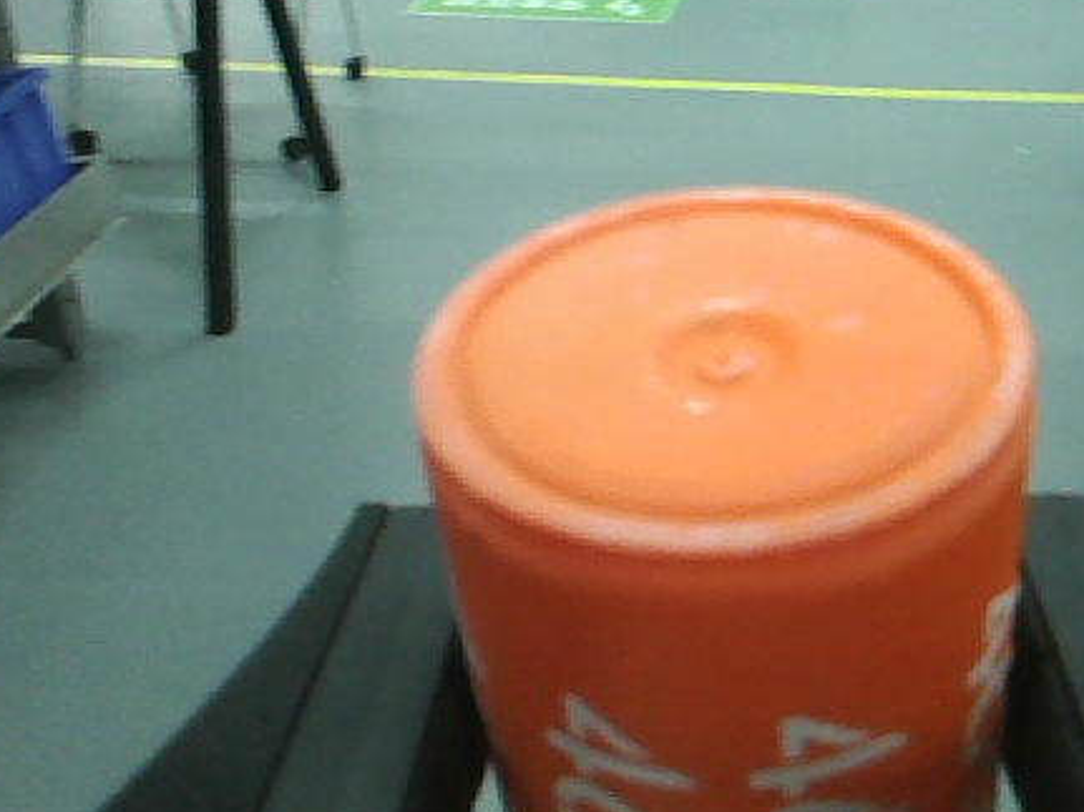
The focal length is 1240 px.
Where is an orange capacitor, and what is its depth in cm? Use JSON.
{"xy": [723, 411], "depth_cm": 7.9}
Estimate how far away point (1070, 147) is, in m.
2.816
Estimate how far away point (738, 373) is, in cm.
8.2
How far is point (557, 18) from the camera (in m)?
3.579
